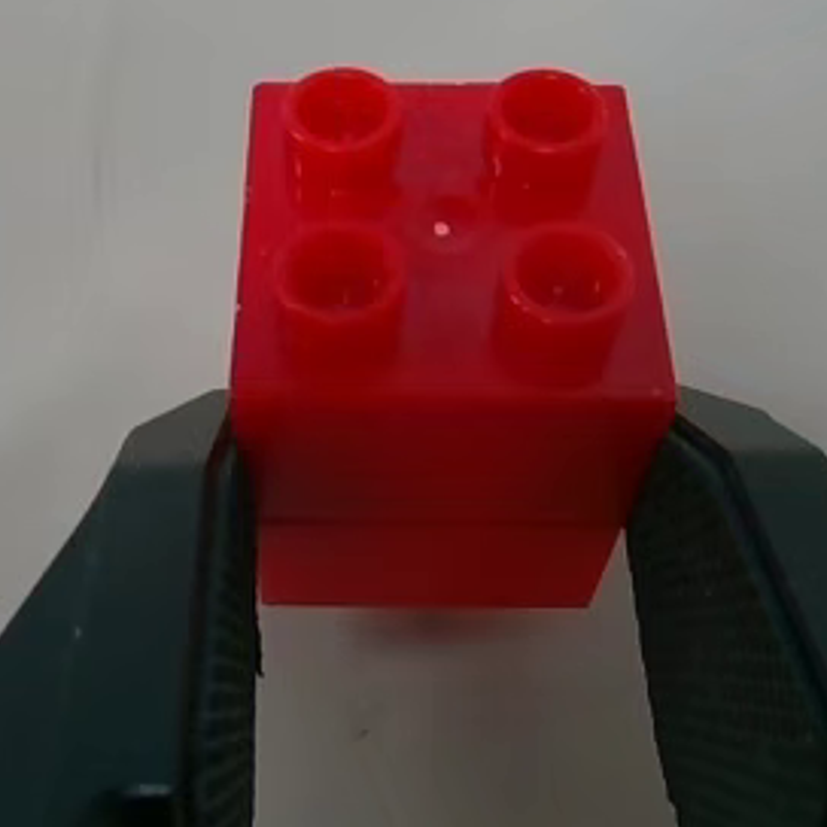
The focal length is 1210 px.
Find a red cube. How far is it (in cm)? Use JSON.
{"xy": [451, 308], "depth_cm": 8.4}
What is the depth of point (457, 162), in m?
0.092
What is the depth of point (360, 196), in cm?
9.0
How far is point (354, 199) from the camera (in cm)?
9.0
